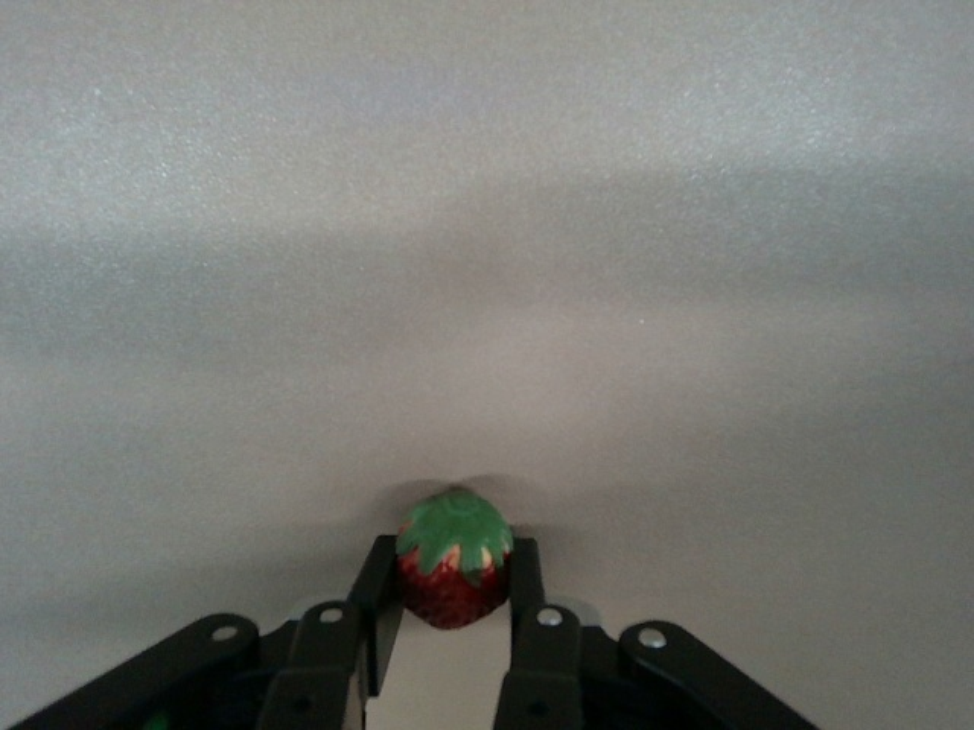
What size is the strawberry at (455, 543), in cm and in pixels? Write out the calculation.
Physical span ≈ 3.4 cm
Edge pixels: (455, 487), (455, 627)
Apparent span = 627 - 487 = 140 px
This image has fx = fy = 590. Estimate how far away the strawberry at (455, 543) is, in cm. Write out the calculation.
Distance = focal length × physical span / apparent span = 590 × 3.4 / 140 = 14.3 cm
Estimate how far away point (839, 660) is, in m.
0.17
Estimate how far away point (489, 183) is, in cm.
13.6
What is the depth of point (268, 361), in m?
0.15
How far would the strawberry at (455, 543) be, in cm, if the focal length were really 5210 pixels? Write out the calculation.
Distance = focal length × physical span / apparent span = 5210 × 3.4 / 140 = 126.5 cm
